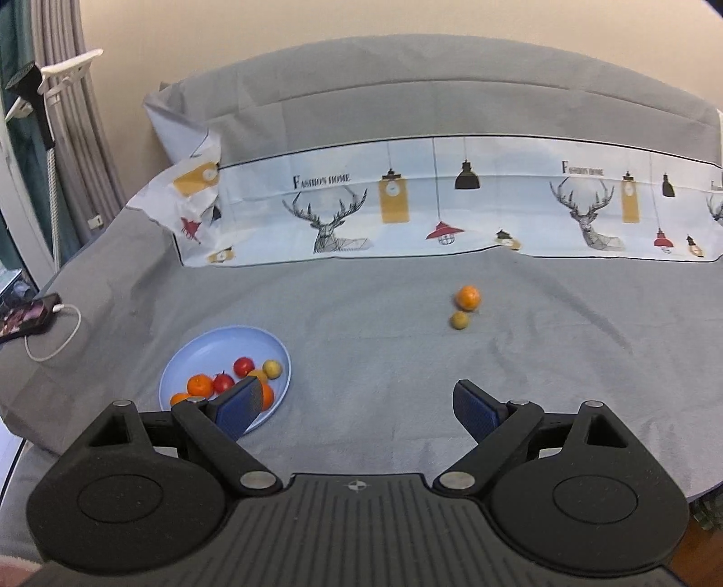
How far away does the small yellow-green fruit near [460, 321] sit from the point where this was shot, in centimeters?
48.4 centimeters.
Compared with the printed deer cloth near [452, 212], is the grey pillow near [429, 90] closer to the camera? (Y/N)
Y.
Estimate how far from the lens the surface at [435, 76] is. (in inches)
22.6 inches.
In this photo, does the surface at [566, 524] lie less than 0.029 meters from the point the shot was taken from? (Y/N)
N.
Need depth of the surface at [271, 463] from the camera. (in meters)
0.346 meters.
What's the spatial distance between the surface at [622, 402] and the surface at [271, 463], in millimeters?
458 millimeters.
